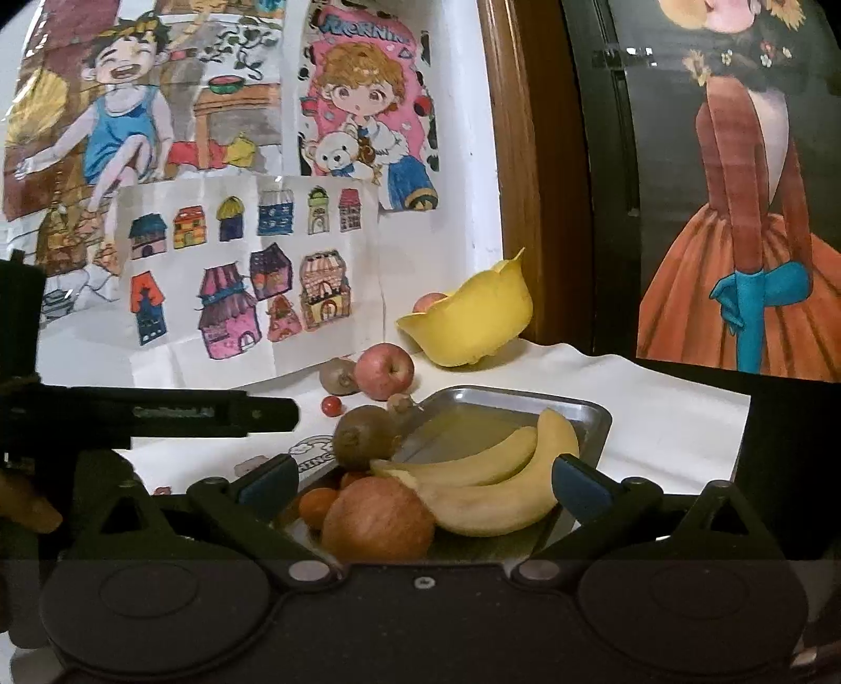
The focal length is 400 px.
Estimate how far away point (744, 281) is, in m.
0.599
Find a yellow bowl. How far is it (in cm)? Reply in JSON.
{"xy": [462, 329], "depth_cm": 49.7}
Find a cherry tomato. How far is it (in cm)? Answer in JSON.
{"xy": [331, 404], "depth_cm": 44.8}
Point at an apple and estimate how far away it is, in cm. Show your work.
Pixel: (383, 371)
Edges: (356, 382), (411, 360)
Apparent size = sqrt((411 - 356)^2 + (382 - 360)^2) = 59 px
True size ≈ 7.2 cm
Distance = focal length * true size / apparent size = 400 * 7.2 / 59 = 48.8 cm
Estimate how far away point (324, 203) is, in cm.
49.8
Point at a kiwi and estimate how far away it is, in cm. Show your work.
Pixel: (366, 435)
Edges: (333, 452), (395, 422)
Apparent size = sqrt((395 - 333)^2 + (452 - 422)^2) = 69 px
True size ≈ 5.5 cm
Distance = focal length * true size / apparent size = 400 * 5.5 / 69 = 31.9 cm
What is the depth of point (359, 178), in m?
0.527
